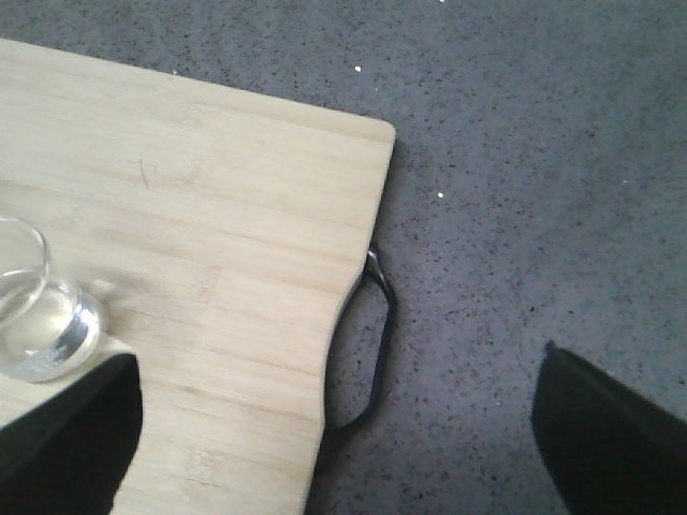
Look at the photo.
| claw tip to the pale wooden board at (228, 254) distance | 0.154 m |
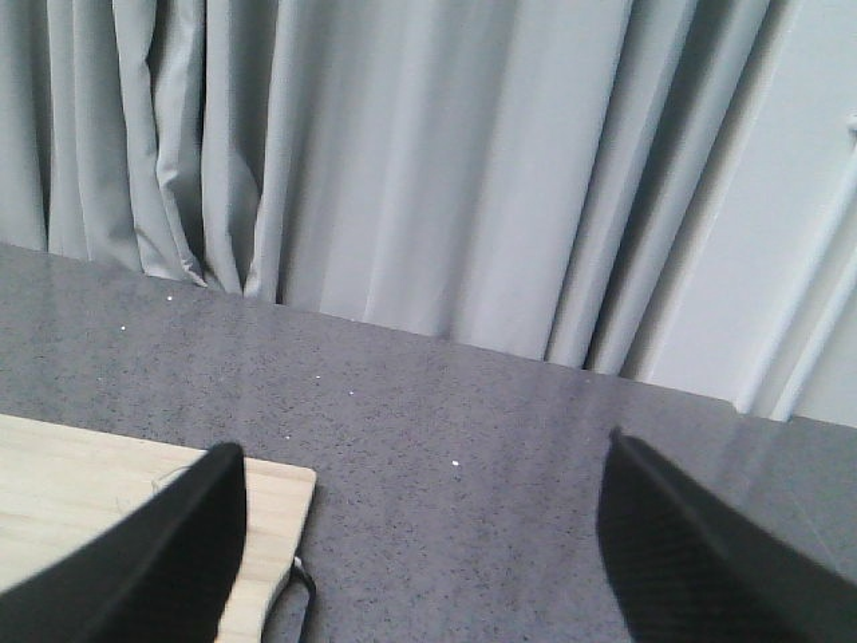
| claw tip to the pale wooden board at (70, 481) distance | 0.440 m |
